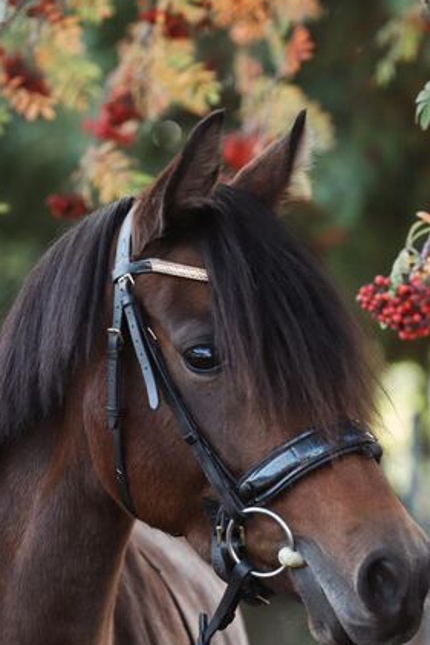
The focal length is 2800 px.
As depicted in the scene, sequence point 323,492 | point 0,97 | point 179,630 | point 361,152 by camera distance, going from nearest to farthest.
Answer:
point 323,492 → point 179,630 → point 0,97 → point 361,152

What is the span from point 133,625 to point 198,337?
1.30 meters

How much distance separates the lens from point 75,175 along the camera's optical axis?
26.7ft

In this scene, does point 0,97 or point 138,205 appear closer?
point 138,205

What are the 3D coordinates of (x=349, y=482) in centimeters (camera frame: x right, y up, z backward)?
(22, -26, -450)

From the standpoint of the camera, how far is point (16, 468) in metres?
5.33

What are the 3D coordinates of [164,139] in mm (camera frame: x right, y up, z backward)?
(-287, 1039, -15951)

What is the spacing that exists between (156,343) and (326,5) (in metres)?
10.8

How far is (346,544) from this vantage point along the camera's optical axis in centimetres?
437

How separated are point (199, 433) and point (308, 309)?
0.92 ft

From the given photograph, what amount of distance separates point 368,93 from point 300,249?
36.4ft

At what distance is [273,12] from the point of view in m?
8.97

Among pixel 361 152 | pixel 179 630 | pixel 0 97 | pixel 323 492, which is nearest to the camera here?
pixel 323 492

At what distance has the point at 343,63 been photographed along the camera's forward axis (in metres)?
15.8

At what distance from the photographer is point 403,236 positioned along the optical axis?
17.6 meters

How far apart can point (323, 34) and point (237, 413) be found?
1135 cm

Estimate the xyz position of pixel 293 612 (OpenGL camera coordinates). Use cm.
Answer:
(15, -55, -532)

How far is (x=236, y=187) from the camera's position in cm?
521

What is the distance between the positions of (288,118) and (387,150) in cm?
736

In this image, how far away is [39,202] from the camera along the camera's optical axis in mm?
17784

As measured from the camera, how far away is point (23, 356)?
17.0 feet

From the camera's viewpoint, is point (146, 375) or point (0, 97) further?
point (0, 97)

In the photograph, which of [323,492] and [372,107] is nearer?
[323,492]
